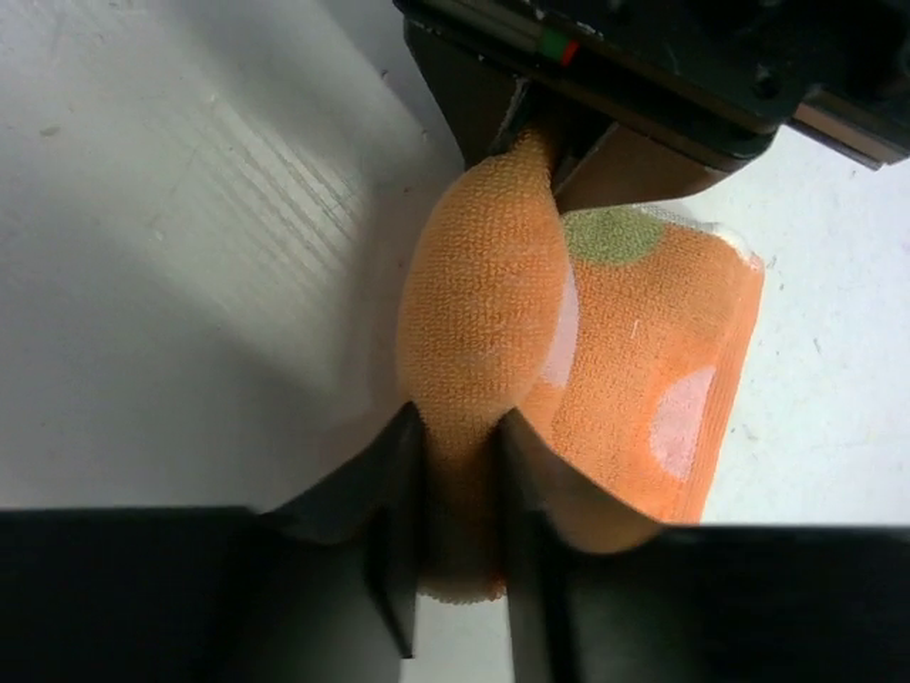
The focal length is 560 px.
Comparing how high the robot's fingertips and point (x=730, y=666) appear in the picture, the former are higher.
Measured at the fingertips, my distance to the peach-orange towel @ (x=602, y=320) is 6 cm.
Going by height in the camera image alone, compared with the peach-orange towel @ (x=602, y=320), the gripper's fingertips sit lower.
